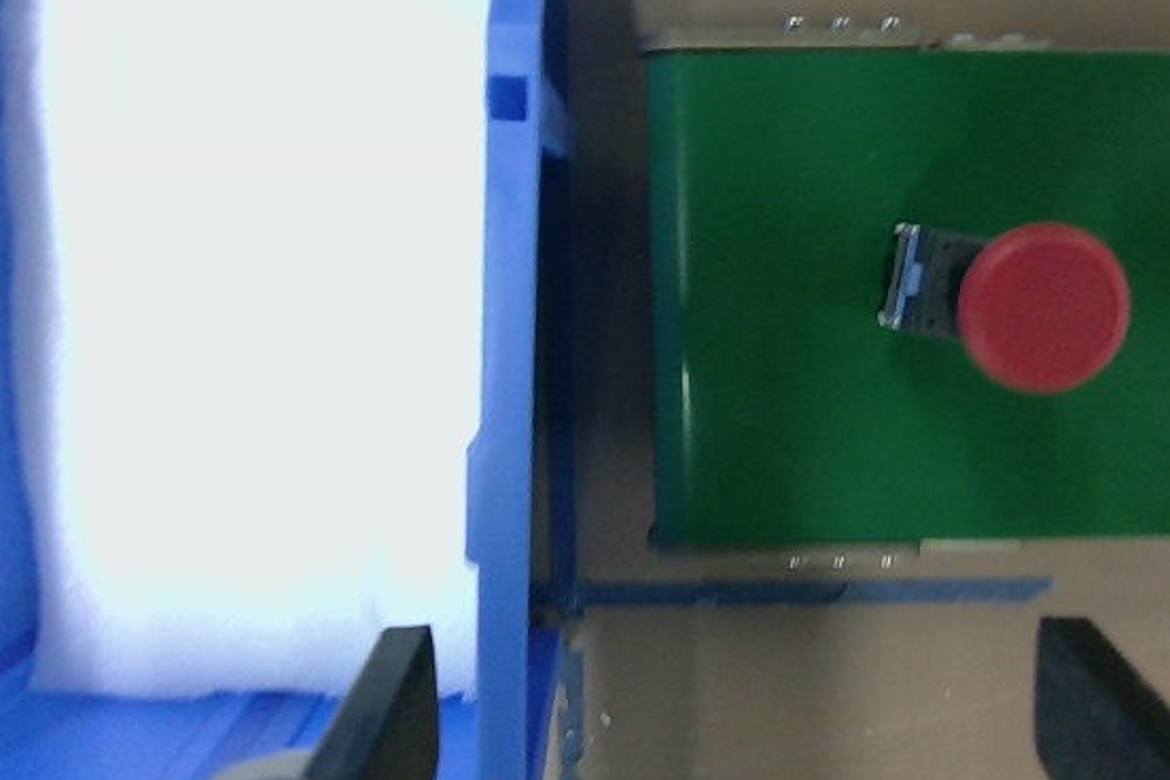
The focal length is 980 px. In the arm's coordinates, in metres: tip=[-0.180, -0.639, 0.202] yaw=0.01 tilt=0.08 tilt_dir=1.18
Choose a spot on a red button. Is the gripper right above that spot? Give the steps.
Red button: pixel (1043, 302)
Spot straight below the gripper: (683, 473)
Error right in the image ≈ 0.093 m
Error up in the image ≈ 0.051 m
Image right, in the arm's axes = (cos(yaw), sin(yaw)) = (cos(0.01), sin(0.01)) = (1.000, 0.010)
Image up, in the arm's axes = (-sin(yaw), cos(yaw)) = (-0.010, 1.000)
Move = error right · image right + error up · image up = 0.093 · (1.000, 0.010) + 0.051 · (-0.010, 1.000) = (0.092, 0.052) m
Goal = tip + move = (-0.180, -0.639) + (0.092, 0.052) = (-0.088, -0.587) m
Length of the move = √(0.092² + 0.052²) = 0.106 m
Lined up (within 0.02 m)? 0.106 ≥ 0.02, so no
